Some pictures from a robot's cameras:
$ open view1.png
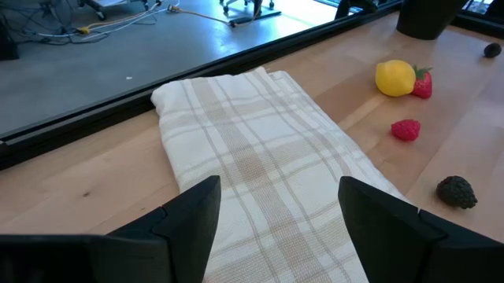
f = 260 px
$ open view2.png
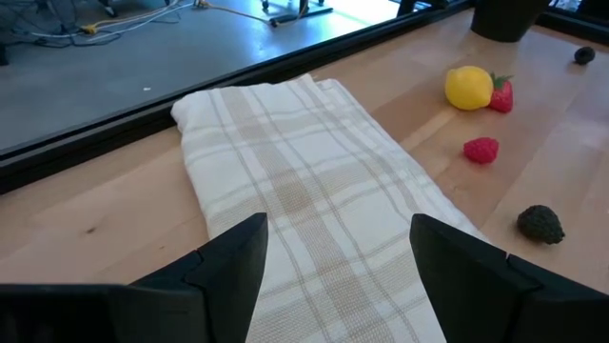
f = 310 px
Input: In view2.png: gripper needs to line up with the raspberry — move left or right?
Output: right
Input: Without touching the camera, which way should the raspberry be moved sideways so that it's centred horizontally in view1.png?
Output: left
